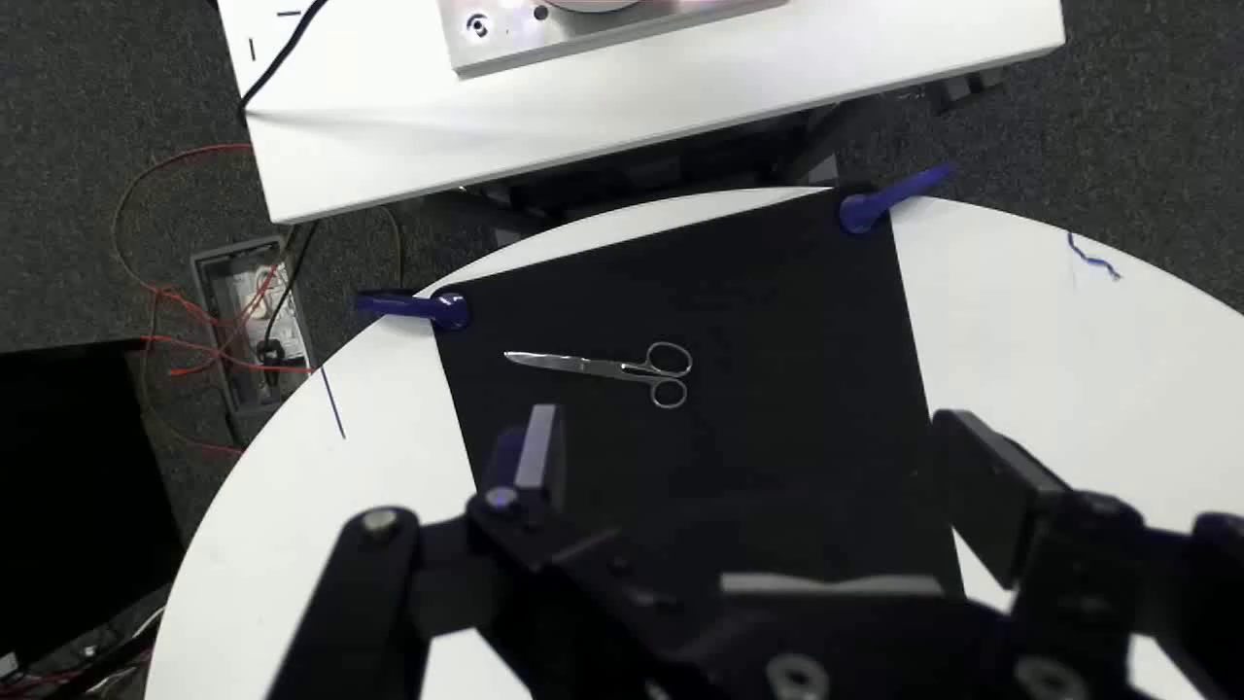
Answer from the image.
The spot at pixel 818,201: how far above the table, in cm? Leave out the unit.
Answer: 0
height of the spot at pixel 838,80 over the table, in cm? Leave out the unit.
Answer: 4
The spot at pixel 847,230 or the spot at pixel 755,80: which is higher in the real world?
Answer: spot at pixel 755,80
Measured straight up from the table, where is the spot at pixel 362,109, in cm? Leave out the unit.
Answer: 3
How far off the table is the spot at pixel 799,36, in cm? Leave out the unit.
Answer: 3
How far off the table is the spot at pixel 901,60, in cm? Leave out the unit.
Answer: 4
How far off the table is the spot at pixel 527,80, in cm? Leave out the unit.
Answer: 3
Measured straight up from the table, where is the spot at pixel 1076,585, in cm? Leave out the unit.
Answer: 44
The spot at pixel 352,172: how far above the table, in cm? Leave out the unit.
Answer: 3
